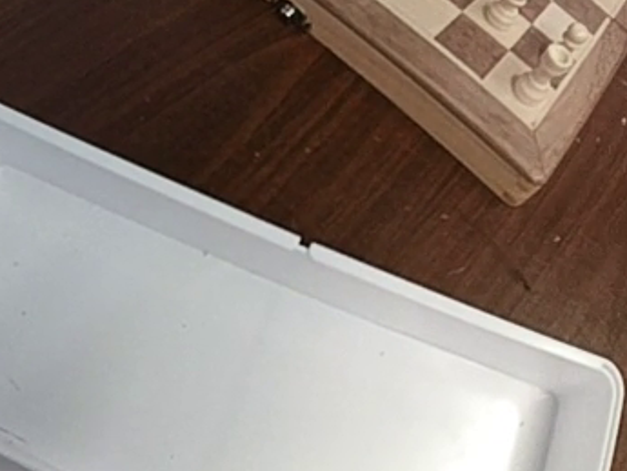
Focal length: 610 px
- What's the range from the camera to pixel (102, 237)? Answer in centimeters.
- 22.5 centimeters
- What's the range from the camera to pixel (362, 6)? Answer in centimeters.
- 27.5 centimeters
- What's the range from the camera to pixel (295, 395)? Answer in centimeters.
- 22.1 centimeters
